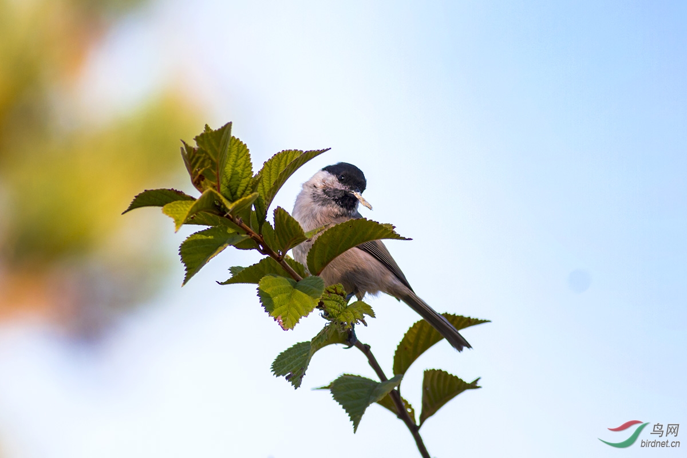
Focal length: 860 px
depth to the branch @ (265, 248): 40.2 cm
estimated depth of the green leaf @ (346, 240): 40.5 cm
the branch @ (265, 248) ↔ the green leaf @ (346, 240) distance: 3.7 cm
